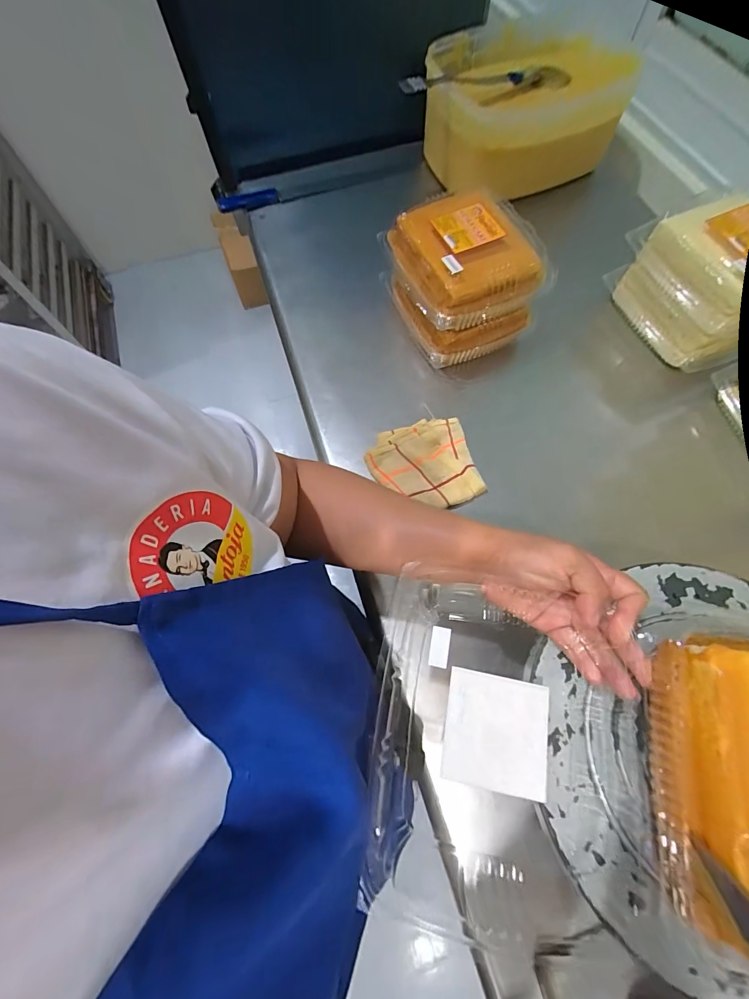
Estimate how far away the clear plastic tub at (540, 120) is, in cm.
68.3
